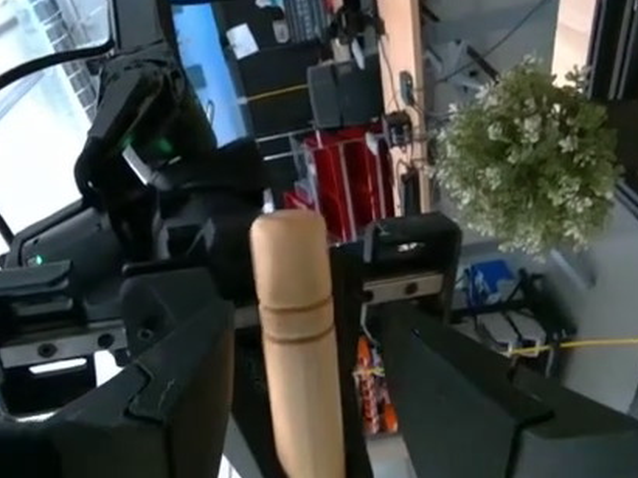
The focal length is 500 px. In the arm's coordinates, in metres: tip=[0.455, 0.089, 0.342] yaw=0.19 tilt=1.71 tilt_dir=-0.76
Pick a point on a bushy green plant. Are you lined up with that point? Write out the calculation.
Bushy green plant: at (528, 168)
Spot straight below the gripper: (311, 328)
Error right in the picture ≈ 0.285 m
Error up in the picture ≈ -0.257 m, ignoring height (the point only appears above the landing spot because of the viewpoint)
Picture right, in the arm's axes = (cos(yaw), sin(yaw)) = (cos(0.19), sin(0.19)) = (0.982, 0.189)
Picture up, in the arm's axes = (-sin(yaw), cos(yaw)) = (-0.189, 0.982)
Move = error right * picture right + error up * picture up = 0.285 * (0.982, 0.189) + (-0.257) * (-0.189, 0.982) = (0.328, -0.199) m
New position = tip + move = (0.455, 0.089) + (0.328, -0.199) = (0.783, -0.110) m
Length of the move = sqrt(0.328^2 + (-0.199)^2) = 0.384 m
Lined up (within 0.02 m)? 0.384 >= 0.02, so no
